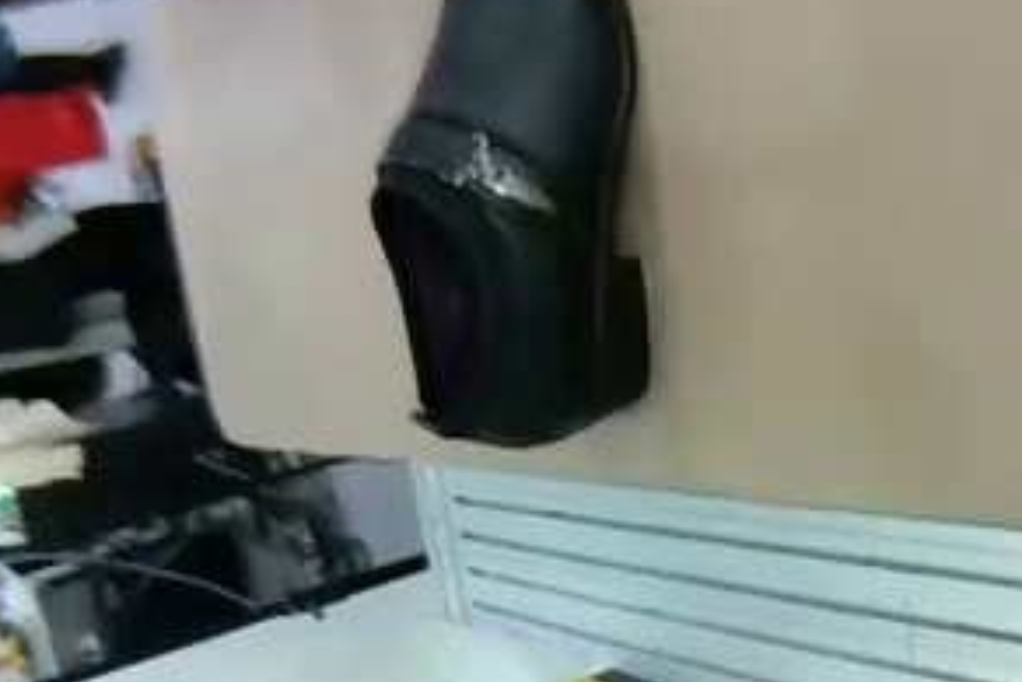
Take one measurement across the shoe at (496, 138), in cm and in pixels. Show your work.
True size ≈ 10.0 cm
Endpoints: (390, 143), (628, 132)
Apparent size = √((628 − 390)² + (143 − 132)²) = 238 px
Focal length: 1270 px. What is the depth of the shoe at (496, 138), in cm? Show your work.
Depth = focal length × true size ÷ apparent size = 1270 × 10.0 ÷ 238 = 53.4 cm
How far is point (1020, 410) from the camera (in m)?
0.425
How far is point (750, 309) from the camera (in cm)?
50.9
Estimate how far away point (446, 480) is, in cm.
102.7
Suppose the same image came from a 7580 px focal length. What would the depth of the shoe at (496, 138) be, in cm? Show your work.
Depth = focal length × true size ÷ apparent size = 7580 × 10.0 ÷ 238 = 318.5 cm
